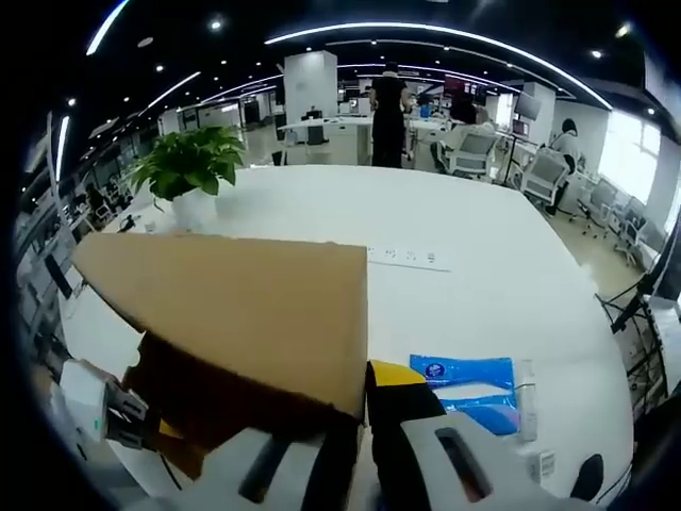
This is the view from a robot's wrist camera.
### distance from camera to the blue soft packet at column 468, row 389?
roughly 18.3 centimetres

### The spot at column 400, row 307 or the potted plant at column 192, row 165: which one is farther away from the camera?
the potted plant at column 192, row 165

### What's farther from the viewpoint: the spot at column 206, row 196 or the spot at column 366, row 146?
the spot at column 366, row 146

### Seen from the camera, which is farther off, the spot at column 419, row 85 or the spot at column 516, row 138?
the spot at column 419, row 85

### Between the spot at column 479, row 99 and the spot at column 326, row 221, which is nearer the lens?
the spot at column 326, row 221

